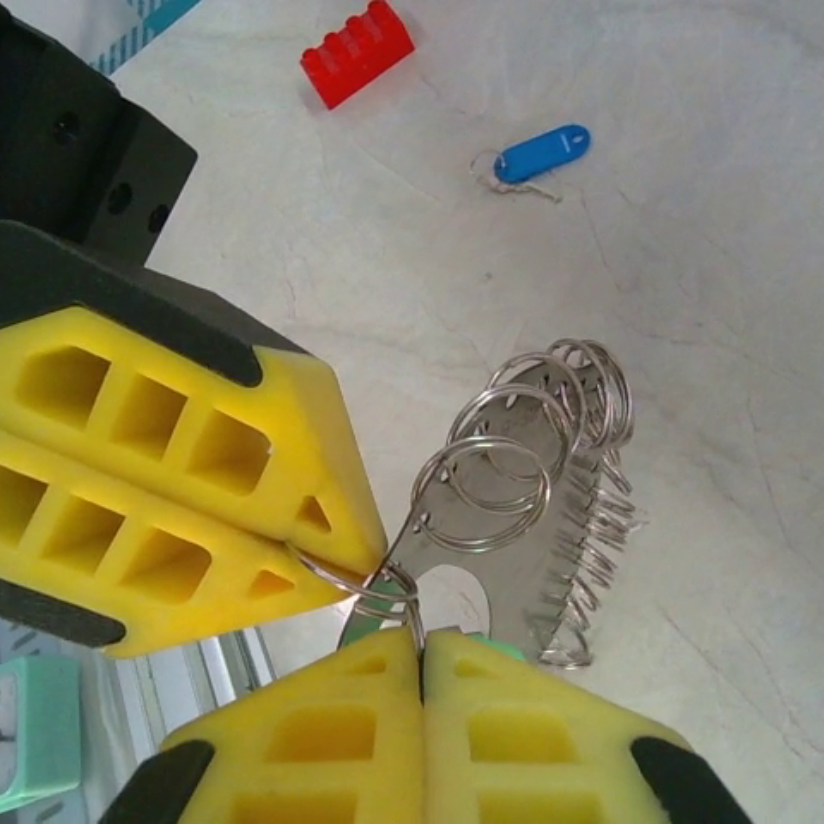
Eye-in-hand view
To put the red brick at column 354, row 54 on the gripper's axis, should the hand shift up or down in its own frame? up
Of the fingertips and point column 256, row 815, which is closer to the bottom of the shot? point column 256, row 815
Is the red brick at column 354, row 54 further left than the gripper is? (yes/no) yes
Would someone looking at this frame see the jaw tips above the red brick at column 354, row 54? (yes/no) no
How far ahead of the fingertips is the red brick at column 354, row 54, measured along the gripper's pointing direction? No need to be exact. approximately 38 centimetres
